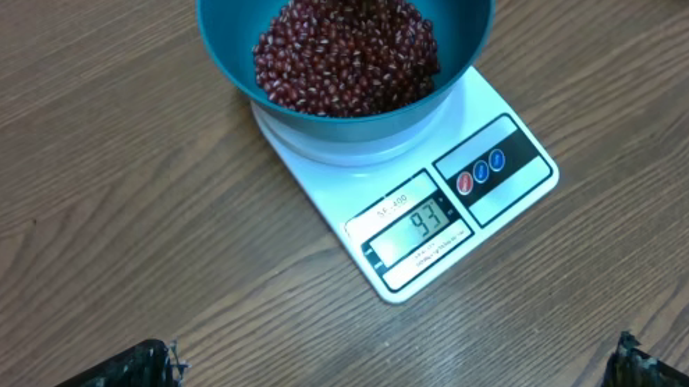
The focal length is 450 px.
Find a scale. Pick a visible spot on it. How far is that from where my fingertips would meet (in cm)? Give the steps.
Where the fingertips would meet: at (390, 367), depth ~ 9.5 cm
Scale: at (415, 192), depth ~ 30.3 cm
Forward = object depth - fingertip depth = 30.3 - 9.5 = 20.8 cm
Right of the fingertips ~ 1.5 cm
Down from the fingertips ~ -4.4 cm
Distance = sqrt(forward**2 + right**2 + down**2) = sqrt(20.8**2 + 1.5**2 + (-4.4)**2) = 21.3 cm
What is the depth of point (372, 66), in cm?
29.4
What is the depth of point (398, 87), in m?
0.293
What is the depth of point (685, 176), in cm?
33.2
